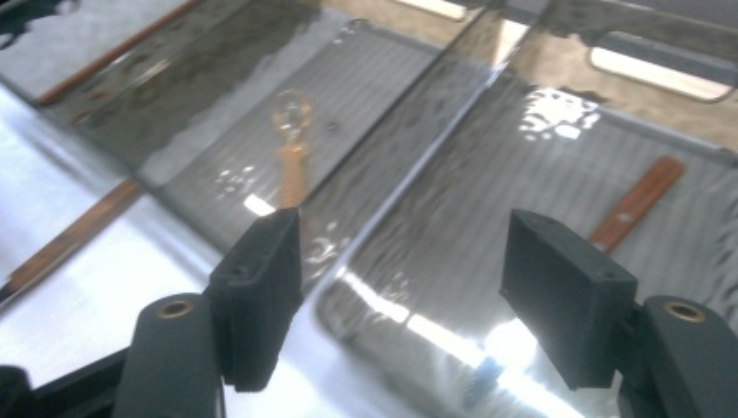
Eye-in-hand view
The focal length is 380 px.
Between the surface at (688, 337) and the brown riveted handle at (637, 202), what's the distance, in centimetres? 21.2 cm
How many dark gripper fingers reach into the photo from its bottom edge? Two
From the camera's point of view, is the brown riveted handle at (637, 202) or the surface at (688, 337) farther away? the brown riveted handle at (637, 202)
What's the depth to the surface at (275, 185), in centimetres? 27.8 cm
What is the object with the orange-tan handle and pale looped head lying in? A clear plastic bin
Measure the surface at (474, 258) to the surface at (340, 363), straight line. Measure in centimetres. 10.1 cm
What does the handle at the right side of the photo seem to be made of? Brown wood
